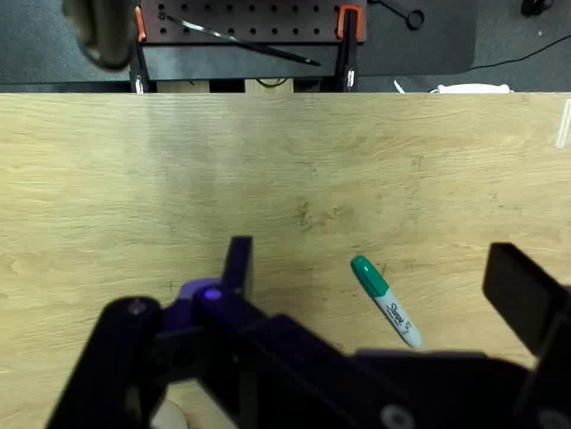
Question: From this vantage point, how far off is the surface at (392, 98), in cm?
Answer: Around 47.6 centimetres

Question: Estimate the extra distance from the camera to the surface at (292, 37) compared with the surface at (165, 163). Report lengths in cm.
Answer: Around 7.5 centimetres

Question: How far from the camera would you say the white strip seen at (564, 123) is, in cm?
Answer: Around 52.4 centimetres

Question: depth of the surface at (162, 261)
Report lengths in cm.
Answer: Around 46.1 centimetres

Question: From where this photo was taken, how far away is the surface at (127, 258), in cm?
Answer: Around 45.3 centimetres

